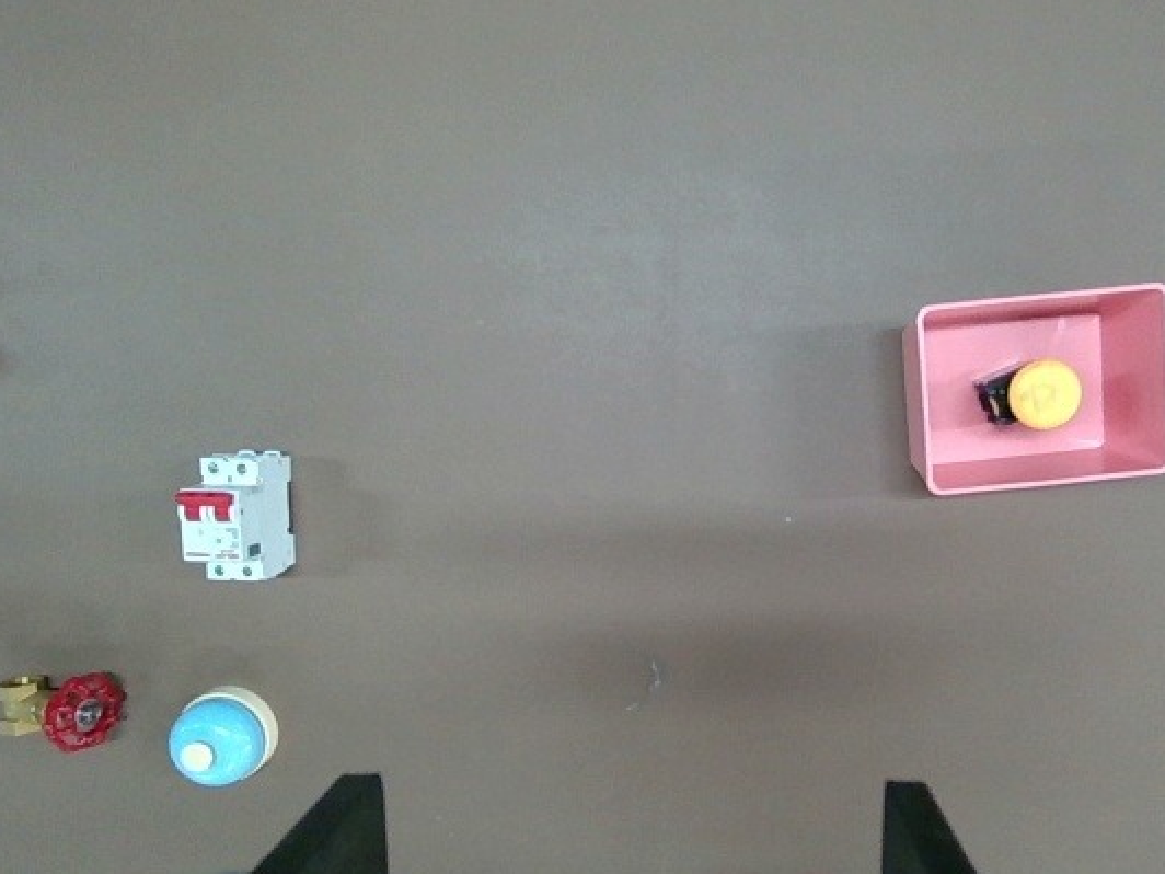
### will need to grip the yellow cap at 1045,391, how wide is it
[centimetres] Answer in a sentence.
A grasp on the yellow cap at 1045,391 requires a jaw opening of about 4.1 centimetres.

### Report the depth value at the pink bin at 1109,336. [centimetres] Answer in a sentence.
The pink bin at 1109,336 sits 53.5 centimetres from the camera.

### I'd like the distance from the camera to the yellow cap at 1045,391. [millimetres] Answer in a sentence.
The camera is separated from the yellow cap at 1045,391 by 470 millimetres.

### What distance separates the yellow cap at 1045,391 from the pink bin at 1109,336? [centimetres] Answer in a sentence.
Measured point to point, the yellow cap at 1045,391 and the pink bin at 1109,336 are 10.4 centimetres apart.

